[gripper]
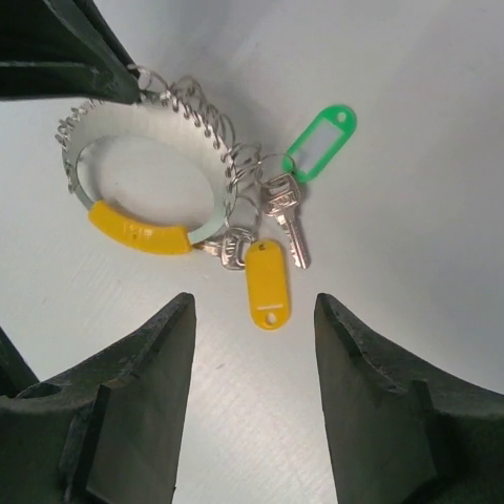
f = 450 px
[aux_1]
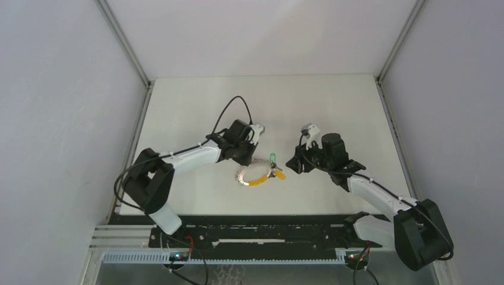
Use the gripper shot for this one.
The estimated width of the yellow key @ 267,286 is 0.9 inches.
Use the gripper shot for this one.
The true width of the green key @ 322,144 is 0.9 inches.
